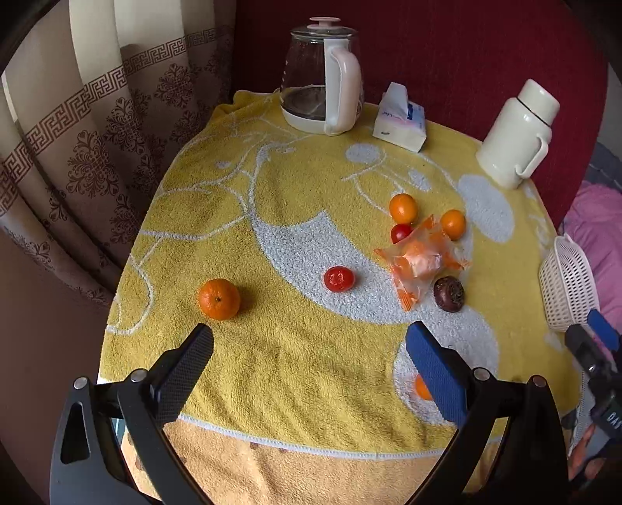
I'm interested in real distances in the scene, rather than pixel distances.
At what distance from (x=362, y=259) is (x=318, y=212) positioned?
80 mm

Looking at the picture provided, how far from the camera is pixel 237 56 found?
68.7 centimetres

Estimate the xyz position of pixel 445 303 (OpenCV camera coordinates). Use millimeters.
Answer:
(149, 51, 225)

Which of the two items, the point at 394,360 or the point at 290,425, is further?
the point at 394,360

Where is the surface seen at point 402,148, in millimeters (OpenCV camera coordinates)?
(168, -193, 374)

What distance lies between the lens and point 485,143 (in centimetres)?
36.6

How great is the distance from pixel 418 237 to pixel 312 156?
20.1 centimetres

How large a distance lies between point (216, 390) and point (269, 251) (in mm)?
156

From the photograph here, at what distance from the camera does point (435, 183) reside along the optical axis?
1.073ft

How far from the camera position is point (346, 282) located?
22.8cm

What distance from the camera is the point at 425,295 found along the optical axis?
24.5 centimetres

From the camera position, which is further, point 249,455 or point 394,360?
point 394,360

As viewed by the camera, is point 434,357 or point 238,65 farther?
point 238,65

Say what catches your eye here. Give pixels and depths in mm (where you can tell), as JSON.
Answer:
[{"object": "mandarin", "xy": [219, 298], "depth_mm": 201}, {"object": "tissue pack", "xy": [400, 119], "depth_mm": 337}, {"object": "dark purple fruit", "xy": [449, 293], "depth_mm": 225}, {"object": "glass kettle", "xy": [321, 86]}, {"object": "yellow towel", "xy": [296, 373], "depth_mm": 198}, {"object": "curtain", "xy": [78, 155]}]

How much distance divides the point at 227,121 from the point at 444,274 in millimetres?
408

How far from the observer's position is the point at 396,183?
0.316 meters

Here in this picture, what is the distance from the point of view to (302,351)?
0.210 metres

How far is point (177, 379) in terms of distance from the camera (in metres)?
0.071
